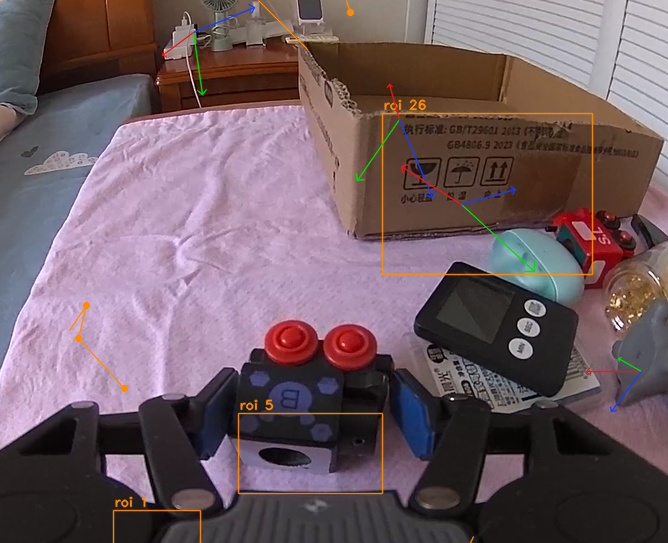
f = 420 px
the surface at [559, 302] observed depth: 0.187 m
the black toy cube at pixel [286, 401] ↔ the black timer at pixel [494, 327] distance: 0.094 m
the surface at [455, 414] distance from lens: 0.089 m
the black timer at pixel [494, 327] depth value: 0.165 m
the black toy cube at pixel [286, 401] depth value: 0.123 m
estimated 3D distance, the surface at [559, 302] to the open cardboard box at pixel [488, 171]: 0.083 m
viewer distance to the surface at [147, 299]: 0.195 m
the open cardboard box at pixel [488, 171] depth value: 0.219 m
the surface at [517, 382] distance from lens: 0.150 m
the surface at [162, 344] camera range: 0.175 m
